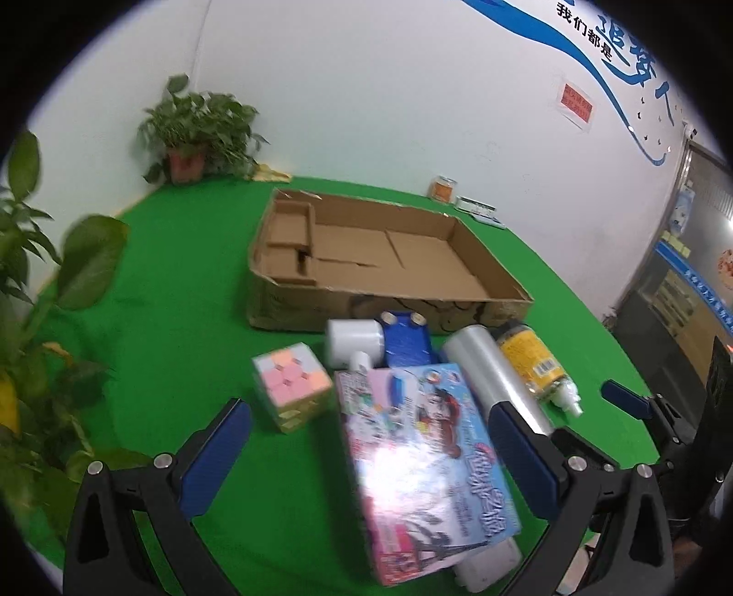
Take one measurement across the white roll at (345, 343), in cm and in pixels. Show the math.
True size ≈ 6.3 cm
Edges: (324, 344), (384, 343)
Apparent size = √((384 - 324)² + (344 - 343)²) = 60 px
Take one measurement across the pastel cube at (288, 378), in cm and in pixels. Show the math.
True size ≈ 7.3 cm
Edges: (271, 351), (313, 417)
Apparent size = √((313 - 271)² + (417 - 351)²) = 78 px
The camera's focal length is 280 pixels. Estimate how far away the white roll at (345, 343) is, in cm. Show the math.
Depth = focal length × true size / apparent size = 280 × 6.3 / 60 = 29.4 cm
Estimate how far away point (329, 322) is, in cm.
30.4
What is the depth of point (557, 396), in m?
0.33
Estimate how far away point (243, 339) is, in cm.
31.7
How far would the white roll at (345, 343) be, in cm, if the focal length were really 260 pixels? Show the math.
Depth = focal length × true size / apparent size = 260 × 6.3 / 60 = 27.3 cm
